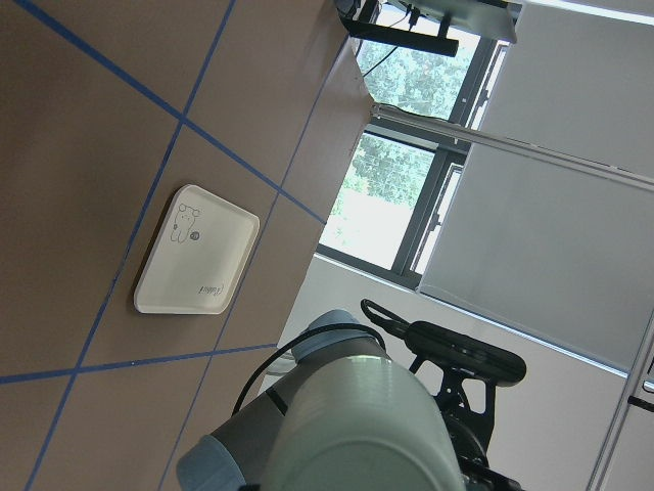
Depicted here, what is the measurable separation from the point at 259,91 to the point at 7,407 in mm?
615

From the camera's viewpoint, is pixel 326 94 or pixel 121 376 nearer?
pixel 121 376

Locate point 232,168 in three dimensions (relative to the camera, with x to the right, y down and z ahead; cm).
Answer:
(-17.3, -14.5, 86.9)

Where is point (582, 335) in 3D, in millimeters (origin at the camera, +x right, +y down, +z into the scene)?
(1224, 418, 2265)

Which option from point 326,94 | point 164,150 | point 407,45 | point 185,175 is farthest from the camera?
point 407,45

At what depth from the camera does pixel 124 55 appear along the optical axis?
565mm

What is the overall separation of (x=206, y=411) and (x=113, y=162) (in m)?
0.73

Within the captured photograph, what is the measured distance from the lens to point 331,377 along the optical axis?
0.526 feet

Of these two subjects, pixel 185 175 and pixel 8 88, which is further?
pixel 185 175

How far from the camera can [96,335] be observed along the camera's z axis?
0.70m

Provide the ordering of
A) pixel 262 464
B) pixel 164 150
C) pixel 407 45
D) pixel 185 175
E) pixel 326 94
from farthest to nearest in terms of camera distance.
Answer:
pixel 407 45, pixel 326 94, pixel 185 175, pixel 164 150, pixel 262 464

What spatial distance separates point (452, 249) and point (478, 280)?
21.3 cm

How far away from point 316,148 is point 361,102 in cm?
27.3

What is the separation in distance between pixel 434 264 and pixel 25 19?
2.28 metres

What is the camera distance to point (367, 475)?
0.413 ft

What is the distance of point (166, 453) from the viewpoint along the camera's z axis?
40.73 inches

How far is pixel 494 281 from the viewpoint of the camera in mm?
2426

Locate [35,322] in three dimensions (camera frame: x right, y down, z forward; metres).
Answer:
(-0.362, 0.093, 0.588)

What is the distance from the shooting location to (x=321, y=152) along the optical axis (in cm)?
122.2

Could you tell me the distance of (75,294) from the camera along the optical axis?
24.78 inches

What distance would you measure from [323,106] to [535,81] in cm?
185.1

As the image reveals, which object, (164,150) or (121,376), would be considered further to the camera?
(121,376)

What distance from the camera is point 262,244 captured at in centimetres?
109.4
